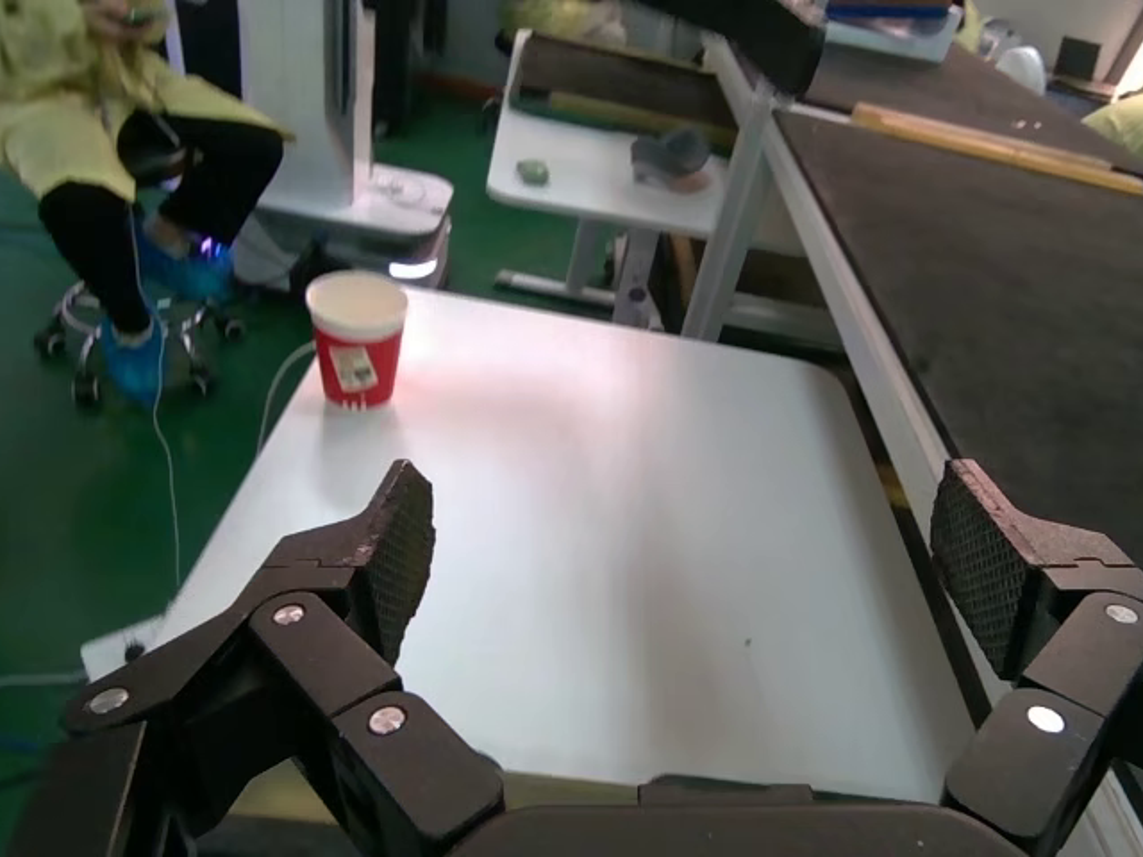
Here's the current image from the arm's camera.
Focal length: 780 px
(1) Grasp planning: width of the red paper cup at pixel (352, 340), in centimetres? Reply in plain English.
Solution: Measured across, the red paper cup at pixel (352, 340) comes to 7.2 centimetres.
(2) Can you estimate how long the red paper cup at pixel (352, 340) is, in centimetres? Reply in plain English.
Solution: The longest side of the red paper cup at pixel (352, 340) is approximately 12.0 centimetres.
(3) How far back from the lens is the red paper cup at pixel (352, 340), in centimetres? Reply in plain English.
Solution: In this image, the depth of the red paper cup at pixel (352, 340) is roughly 65.1 centimetres.
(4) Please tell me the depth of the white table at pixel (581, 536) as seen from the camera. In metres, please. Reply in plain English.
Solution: Seen from the camera, the white table at pixel (581, 536) lies at a depth of 0.653 metres.
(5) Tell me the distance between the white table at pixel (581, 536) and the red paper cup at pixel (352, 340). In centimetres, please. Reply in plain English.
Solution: The actual distance between the white table at pixel (581, 536) and the red paper cup at pixel (352, 340) is close to 25.2 centimetres.
